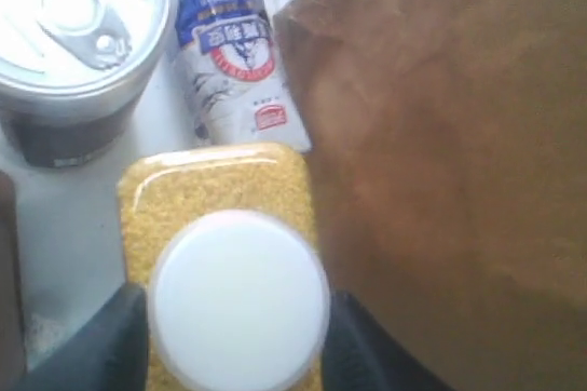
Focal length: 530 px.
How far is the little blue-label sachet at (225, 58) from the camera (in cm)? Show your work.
True size ≈ 4.9 cm
Edge pixels: (180, 71), (276, 45)
Size in the image = √((276 - 180)² + (71 - 45)²) = 99 px
Distance from the camera = focal length · true size / size in the image = 530 · 4.9 / 99 = 26.2 cm
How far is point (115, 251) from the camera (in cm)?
27.2
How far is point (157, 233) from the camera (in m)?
0.13
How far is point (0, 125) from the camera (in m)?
0.20
